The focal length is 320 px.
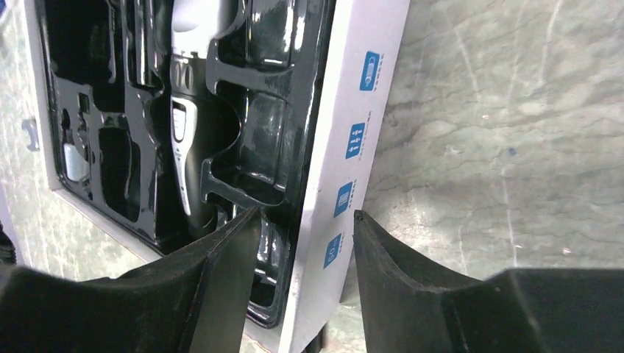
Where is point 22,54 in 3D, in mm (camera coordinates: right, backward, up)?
(-377, -403, 154)

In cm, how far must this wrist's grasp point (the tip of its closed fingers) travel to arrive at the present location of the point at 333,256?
3.2

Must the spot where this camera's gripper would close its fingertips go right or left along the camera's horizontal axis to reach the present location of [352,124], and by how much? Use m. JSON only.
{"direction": "right", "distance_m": 0.021}

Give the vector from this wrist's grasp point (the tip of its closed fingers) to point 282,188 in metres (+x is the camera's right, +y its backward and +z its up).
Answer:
(-0.011, -0.001, 0.012)

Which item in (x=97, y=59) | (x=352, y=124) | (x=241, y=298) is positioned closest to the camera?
(x=241, y=298)

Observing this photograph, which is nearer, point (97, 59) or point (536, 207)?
point (536, 207)

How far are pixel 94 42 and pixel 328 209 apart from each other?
8.75 inches

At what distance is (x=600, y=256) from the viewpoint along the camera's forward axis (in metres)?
0.131

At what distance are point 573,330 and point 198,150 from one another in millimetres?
178

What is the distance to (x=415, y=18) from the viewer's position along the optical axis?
151 mm

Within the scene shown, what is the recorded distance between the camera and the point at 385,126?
16.9cm

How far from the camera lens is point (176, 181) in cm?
20.8

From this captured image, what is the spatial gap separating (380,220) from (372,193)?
16 mm

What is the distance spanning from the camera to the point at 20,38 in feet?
1.298

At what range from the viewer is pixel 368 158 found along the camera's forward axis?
6.54 inches

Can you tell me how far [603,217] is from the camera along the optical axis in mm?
128

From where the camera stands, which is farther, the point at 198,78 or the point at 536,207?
the point at 198,78

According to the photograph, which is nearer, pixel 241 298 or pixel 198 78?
pixel 241 298

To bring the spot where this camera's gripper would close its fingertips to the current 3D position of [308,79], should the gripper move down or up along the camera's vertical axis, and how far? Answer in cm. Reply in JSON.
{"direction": "up", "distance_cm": 5.6}

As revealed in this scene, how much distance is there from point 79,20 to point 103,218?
147 millimetres

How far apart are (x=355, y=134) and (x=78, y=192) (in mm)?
254

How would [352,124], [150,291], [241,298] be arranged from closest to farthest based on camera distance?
[150,291] < [241,298] < [352,124]

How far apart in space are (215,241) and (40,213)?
562 mm

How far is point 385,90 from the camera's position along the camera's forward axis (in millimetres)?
159

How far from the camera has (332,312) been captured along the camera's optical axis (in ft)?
0.649

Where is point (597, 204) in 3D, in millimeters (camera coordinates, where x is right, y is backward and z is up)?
(114, -129, -12)

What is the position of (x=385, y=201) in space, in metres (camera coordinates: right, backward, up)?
(0.038, -0.178, -0.015)
